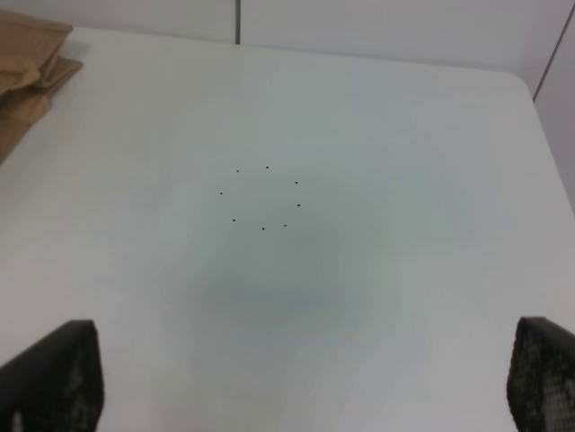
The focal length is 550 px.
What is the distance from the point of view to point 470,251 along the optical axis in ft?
1.632

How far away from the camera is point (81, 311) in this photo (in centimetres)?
43.2

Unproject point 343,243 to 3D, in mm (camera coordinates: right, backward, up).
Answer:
(49, -494, -24)

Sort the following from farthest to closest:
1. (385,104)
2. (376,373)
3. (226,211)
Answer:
(385,104)
(226,211)
(376,373)

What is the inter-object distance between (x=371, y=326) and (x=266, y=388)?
0.324ft

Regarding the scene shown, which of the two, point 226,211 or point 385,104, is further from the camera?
point 385,104

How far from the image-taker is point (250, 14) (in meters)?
0.694

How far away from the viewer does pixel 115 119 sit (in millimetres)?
590

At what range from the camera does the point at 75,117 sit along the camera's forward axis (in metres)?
0.589

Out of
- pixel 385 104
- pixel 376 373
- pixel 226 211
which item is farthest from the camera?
pixel 385 104

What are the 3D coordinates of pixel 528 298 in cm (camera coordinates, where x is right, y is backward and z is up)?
(20.2, -46.7, -6.9)

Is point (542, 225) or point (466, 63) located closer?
point (542, 225)

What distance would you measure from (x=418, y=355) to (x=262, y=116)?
0.314 metres

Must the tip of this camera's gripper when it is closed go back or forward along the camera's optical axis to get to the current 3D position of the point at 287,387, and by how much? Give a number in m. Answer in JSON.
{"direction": "forward", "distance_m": 0.280}

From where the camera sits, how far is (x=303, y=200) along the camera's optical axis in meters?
0.527

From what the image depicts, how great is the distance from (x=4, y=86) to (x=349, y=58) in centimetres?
39.8

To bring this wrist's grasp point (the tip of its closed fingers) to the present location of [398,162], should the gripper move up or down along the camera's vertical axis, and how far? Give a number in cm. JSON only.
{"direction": "up", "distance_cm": 8.7}

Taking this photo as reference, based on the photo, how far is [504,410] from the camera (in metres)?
0.399

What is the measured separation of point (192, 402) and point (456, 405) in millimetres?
190

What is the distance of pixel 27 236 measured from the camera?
479 millimetres

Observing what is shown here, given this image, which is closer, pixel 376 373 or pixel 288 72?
pixel 376 373

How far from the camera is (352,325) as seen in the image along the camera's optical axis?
0.437m

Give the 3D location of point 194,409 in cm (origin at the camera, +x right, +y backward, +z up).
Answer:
(-6.6, -38.5, -13.5)

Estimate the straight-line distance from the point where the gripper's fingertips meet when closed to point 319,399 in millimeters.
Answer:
294

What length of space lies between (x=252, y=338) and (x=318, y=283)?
77 mm

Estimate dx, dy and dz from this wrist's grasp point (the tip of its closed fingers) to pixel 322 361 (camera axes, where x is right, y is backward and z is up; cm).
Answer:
(2.3, -29.5, -7.9)

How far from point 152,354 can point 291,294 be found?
0.119m
